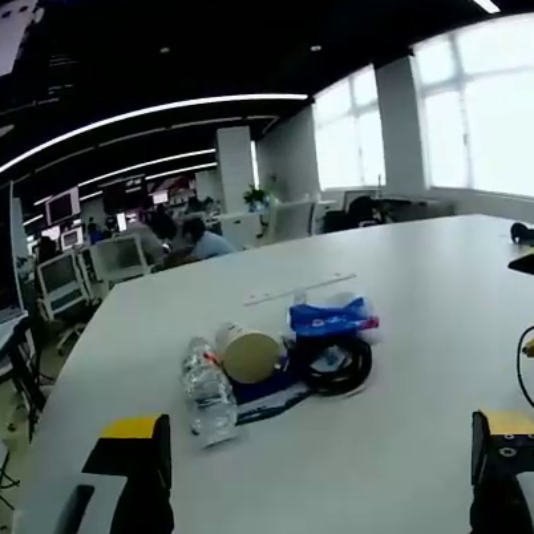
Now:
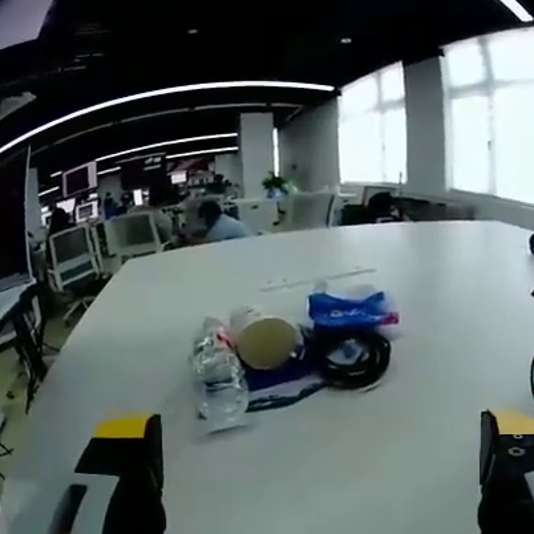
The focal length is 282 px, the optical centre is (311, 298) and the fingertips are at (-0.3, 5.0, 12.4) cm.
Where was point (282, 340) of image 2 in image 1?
[265, 354]
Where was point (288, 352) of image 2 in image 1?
[273, 365]
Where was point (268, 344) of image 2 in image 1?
[253, 359]
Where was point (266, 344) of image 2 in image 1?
[250, 359]
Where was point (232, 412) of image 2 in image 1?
[223, 425]
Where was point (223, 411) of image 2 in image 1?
[215, 425]
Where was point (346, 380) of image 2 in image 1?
[330, 387]
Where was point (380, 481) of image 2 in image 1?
[369, 482]
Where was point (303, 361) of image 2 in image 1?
[287, 372]
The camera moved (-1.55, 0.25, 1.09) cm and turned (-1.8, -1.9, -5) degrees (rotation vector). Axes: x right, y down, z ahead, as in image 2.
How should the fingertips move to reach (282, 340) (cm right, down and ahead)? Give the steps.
In image 1: (265, 354)
Lens distortion: too large to triangulate
Depth ≈ 33.0 cm
Right of the camera = (x - centre x) * depth / focal length = (282 - 311) * 33.0 / 282 = -3.4 cm
Down from the camera = (y - centre y) * depth / focal length = (340 - 298) * 33.0 / 282 = 4.9 cm
Offset = (right, down, depth) - fingertips = (-3.4, 4.9, 33.0) - (-0.3, 5.0, 12.4) = (-3.1, -0.1, 20.6) cm
Between the fingers? no
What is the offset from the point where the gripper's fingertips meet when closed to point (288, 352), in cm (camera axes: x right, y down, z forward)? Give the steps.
In image 1: (273, 365)
Lens distortion: too large to triangulate
Depth ≈ 33.8 cm
Right of the camera = (x - centre x) * depth / focal length = (288 - 311) * 33.8 / 282 = -2.8 cm
Down from the camera = (y - centre y) * depth / focal length = (352 - 298) * 33.8 / 282 = 6.5 cm
Offset = (right, down, depth) - fingertips = (-2.8, 6.5, 33.8) - (-0.3, 5.0, 12.4) = (-2.5, 1.5, 21.4) cm
Between the fingers? no
